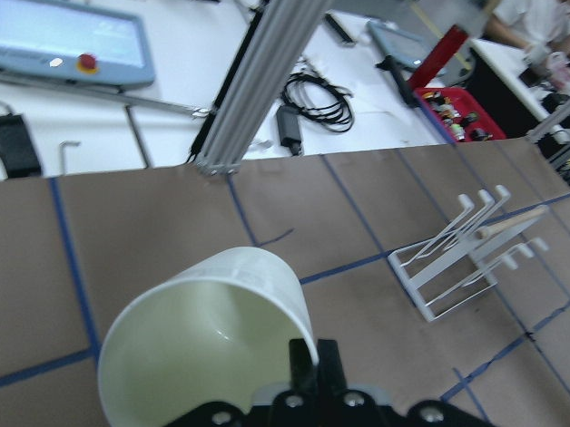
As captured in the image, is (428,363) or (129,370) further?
(428,363)

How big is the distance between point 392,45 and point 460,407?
107.5 cm

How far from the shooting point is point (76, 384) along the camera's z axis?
0.417 meters

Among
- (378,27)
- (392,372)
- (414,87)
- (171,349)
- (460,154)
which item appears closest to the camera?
(171,349)

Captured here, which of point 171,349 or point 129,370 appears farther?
point 171,349

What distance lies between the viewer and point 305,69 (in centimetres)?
102.7

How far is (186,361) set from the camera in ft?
0.639

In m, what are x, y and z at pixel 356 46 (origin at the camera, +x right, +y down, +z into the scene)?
(0.204, -0.480, 1.208)

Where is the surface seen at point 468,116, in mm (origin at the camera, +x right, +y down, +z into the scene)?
(576, -304, 1318)

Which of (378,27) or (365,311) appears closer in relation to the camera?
(365,311)

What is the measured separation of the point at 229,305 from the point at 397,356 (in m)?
0.460

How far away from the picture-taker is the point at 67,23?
0.732m

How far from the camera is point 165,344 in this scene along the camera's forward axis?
18.9 centimetres

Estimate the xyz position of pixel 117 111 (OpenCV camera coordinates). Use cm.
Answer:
(-28.4, -17.4, 71.5)

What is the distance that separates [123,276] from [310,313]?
250 mm

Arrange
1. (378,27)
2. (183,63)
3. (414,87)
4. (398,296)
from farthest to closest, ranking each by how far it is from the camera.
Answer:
(378,27)
(414,87)
(183,63)
(398,296)

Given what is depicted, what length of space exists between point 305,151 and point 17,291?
579 mm

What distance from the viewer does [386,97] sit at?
1136 millimetres

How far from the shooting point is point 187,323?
205 millimetres

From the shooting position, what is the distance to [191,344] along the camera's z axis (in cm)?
20.2

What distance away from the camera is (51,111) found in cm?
65.5

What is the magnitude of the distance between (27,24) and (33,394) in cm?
60.0

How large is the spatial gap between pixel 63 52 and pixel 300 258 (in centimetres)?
51.7
